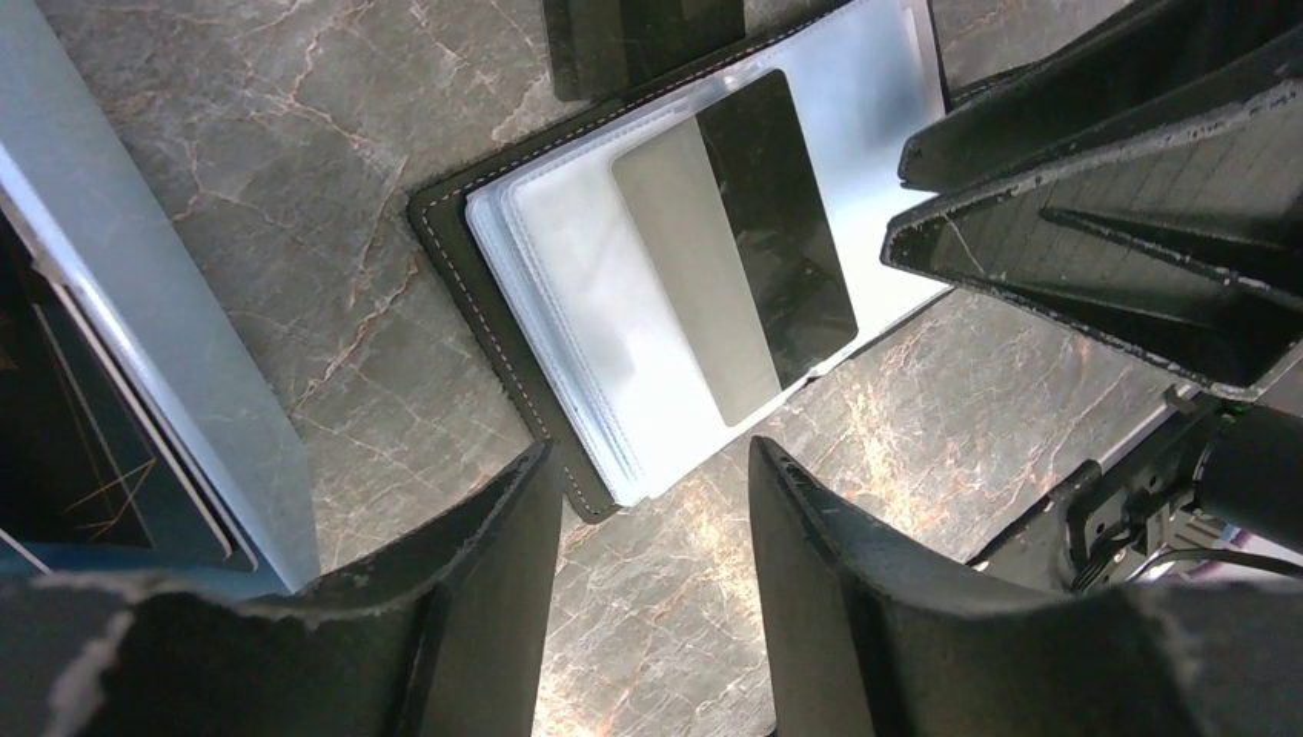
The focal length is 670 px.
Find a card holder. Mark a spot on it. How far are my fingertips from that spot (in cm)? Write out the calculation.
Where the fingertips would meet: pixel (653, 453), depth ≈ 14.9 cm
Card holder: pixel (595, 310), depth ≈ 16.7 cm
Forward = object depth − fingertip depth = 16.7 − 14.9 = 1.8 cm
Right of the fingertips ≈ -1.5 cm
Down from the fingertips ≈ -3.4 cm
Total distance = √(forward² + right² + down²) = √(1.8² + (-1.5)² + (-3.4)²) = 4.1 cm
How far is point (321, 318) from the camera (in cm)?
15.0
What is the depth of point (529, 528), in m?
0.110
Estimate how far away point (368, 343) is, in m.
0.156
